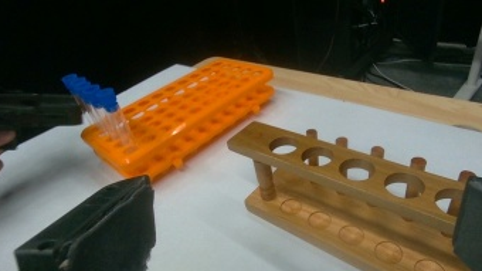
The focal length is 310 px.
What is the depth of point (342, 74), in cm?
165.4
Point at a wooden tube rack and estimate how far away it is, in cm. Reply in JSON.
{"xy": [366, 189], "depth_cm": 18.5}
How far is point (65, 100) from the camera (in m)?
0.365
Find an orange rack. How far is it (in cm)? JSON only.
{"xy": [179, 117], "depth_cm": 37.3}
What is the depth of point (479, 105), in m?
0.406
